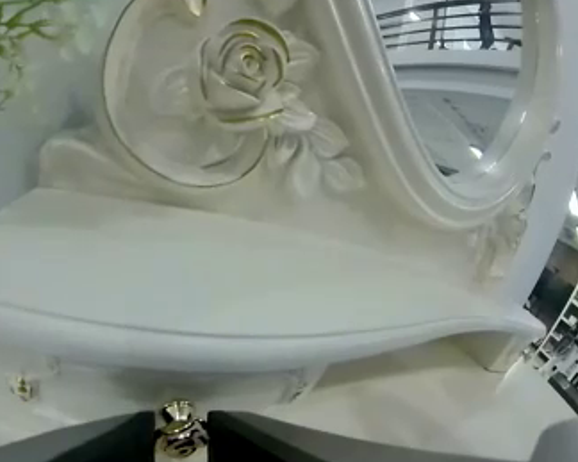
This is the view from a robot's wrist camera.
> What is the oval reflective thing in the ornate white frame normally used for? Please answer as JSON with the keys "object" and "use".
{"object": "mirror", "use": "looking at one's reflection, for example while grooming or dressing"}
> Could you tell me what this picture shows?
It shows a close-up of an ornate white piece of furniture, like a dressing table, with a carved rose, a framed mirror and shiny gold-coloured knobs, seen from just above a dark gripper.
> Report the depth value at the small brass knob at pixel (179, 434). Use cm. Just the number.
7.5
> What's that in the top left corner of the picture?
Some green foliage
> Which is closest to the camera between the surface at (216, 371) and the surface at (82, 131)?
surface at (216, 371)
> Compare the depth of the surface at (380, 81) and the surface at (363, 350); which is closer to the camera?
surface at (363, 350)
